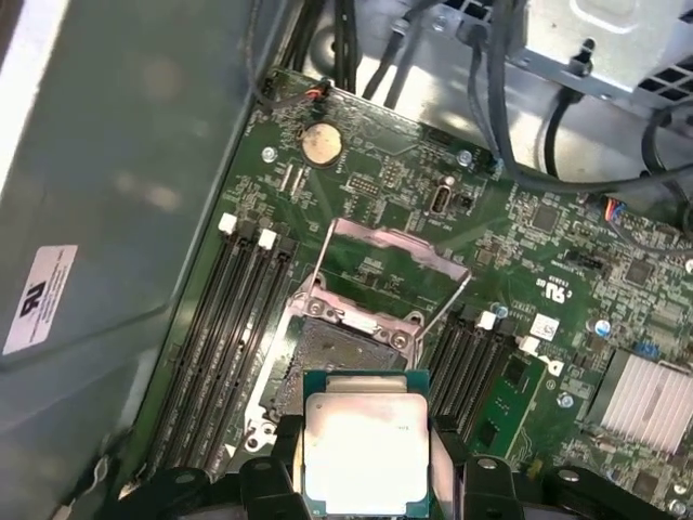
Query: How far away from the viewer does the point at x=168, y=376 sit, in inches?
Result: 8.9 in
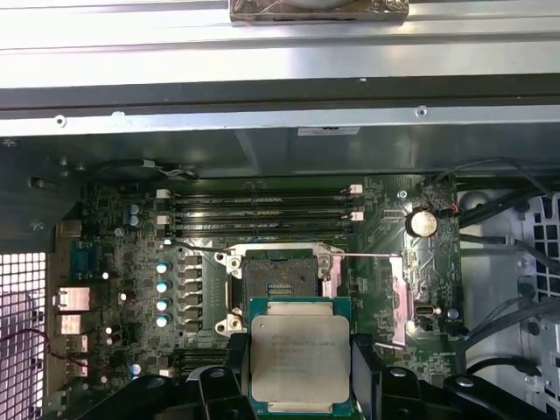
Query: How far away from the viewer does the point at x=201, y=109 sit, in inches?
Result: 5.2 in
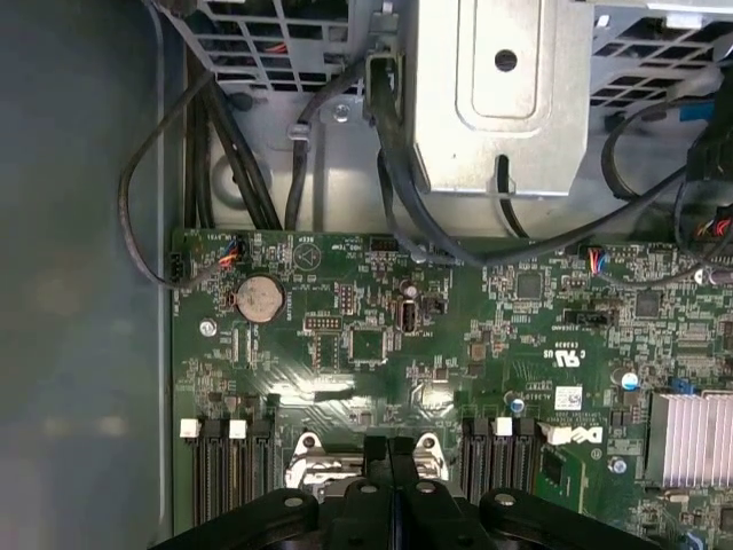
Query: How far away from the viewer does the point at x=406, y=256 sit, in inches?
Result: 8.1 in
